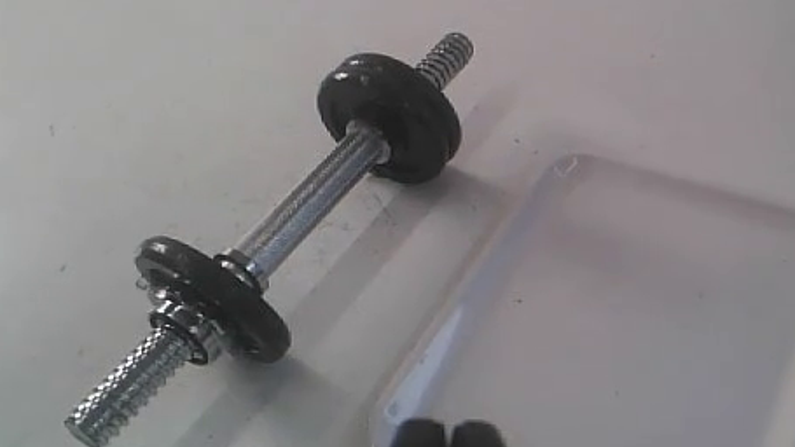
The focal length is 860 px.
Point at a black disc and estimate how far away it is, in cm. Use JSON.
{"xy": [376, 89], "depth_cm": 48.8}
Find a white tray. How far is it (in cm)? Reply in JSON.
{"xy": [643, 325], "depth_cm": 45.7}
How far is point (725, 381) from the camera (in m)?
0.430
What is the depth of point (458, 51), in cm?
55.3
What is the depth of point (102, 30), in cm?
71.4
